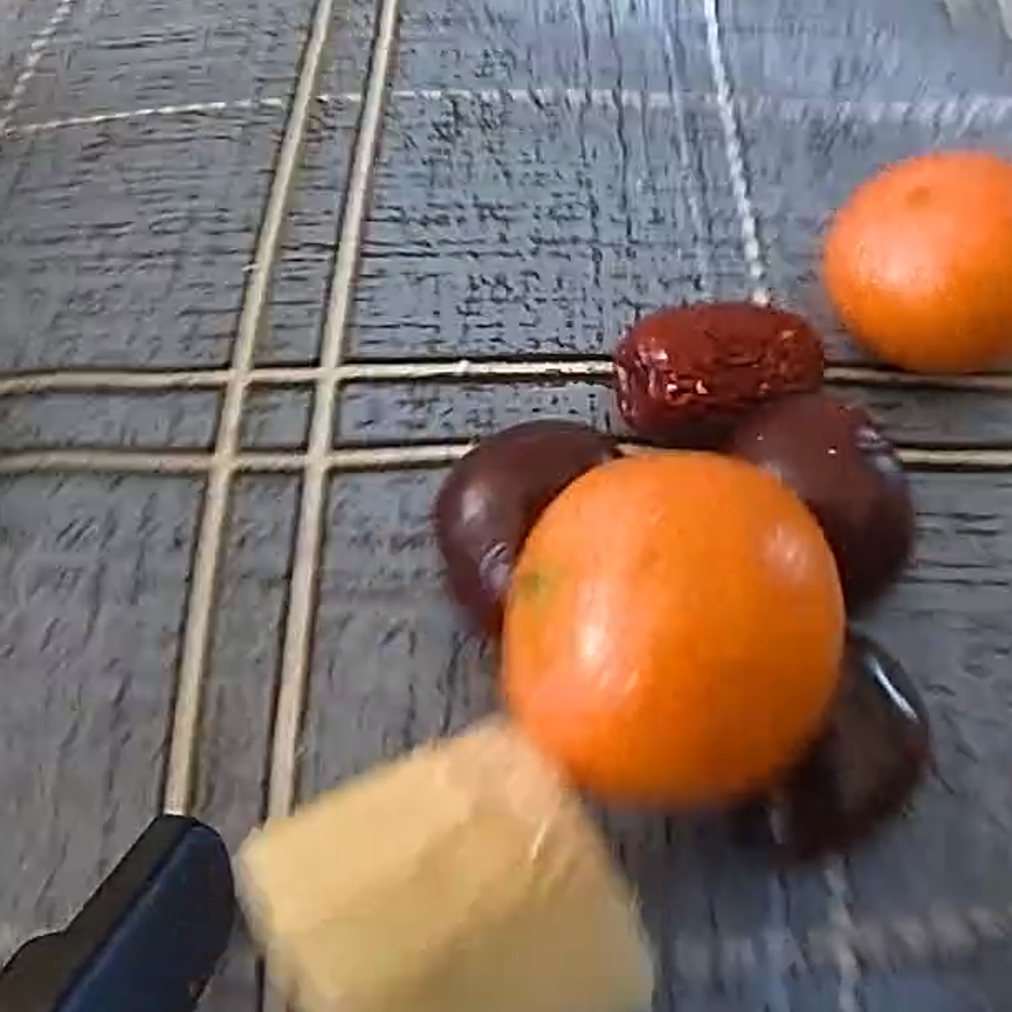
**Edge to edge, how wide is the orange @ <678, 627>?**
3.2cm

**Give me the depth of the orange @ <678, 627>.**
8.8cm

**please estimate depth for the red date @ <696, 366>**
14.0cm

